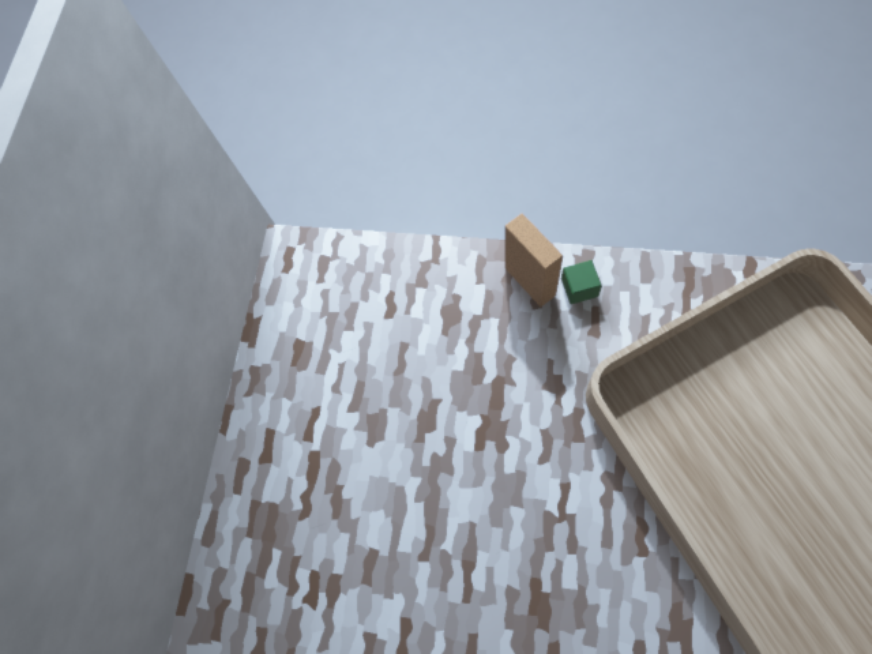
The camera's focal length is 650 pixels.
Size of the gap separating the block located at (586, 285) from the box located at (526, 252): 0.010 m
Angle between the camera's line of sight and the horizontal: 69°
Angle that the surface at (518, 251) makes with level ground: 89°
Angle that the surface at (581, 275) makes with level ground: 0°
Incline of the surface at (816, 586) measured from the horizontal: 0°
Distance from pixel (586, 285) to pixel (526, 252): 0.088 m
